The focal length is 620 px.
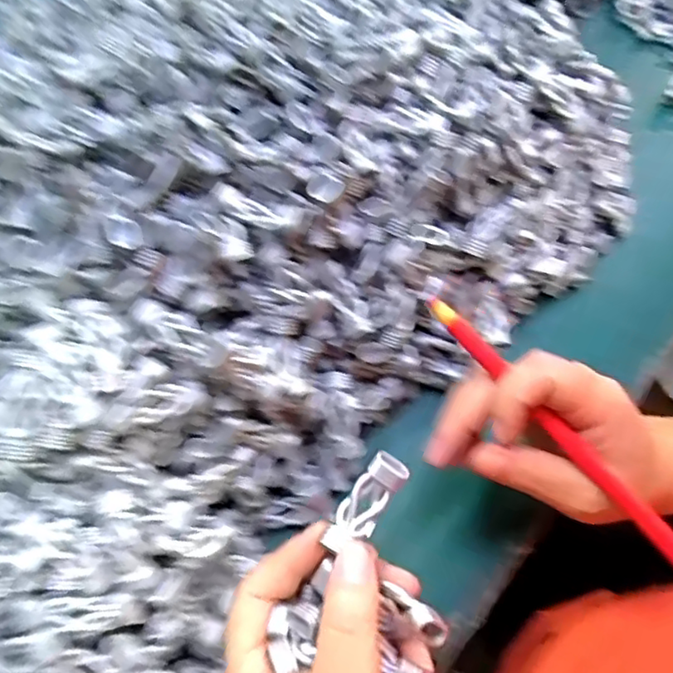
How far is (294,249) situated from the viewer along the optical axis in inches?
12.81

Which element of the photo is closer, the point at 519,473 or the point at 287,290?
the point at 519,473

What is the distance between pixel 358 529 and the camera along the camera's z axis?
256mm

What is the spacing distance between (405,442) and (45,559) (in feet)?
0.68

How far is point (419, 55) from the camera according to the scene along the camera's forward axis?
0.35 metres

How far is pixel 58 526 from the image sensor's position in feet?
0.88

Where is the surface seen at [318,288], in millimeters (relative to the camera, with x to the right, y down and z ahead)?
(-10, -26, 328)

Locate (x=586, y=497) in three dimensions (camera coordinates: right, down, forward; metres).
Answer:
(0.110, 0.071, 0.280)

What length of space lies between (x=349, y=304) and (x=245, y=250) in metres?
0.07

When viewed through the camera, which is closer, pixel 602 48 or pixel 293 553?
pixel 293 553

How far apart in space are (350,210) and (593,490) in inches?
7.05

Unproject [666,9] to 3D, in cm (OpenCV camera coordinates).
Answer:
(28.2, -28.0, 52.0)

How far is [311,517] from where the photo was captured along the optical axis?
13.62 inches

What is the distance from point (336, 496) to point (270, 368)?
91 mm

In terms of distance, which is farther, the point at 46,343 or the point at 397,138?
the point at 397,138

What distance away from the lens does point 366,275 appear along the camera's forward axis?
333mm

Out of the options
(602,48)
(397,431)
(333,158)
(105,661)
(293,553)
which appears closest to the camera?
(293,553)

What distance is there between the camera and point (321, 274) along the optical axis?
0.33 metres

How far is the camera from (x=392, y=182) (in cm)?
34.4

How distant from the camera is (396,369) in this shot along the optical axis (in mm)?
354

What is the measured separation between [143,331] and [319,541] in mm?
121

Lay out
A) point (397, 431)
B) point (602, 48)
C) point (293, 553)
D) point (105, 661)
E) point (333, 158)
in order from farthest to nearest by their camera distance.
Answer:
point (602, 48) > point (397, 431) > point (333, 158) > point (105, 661) > point (293, 553)

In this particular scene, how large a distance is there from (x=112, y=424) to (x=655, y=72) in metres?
0.49
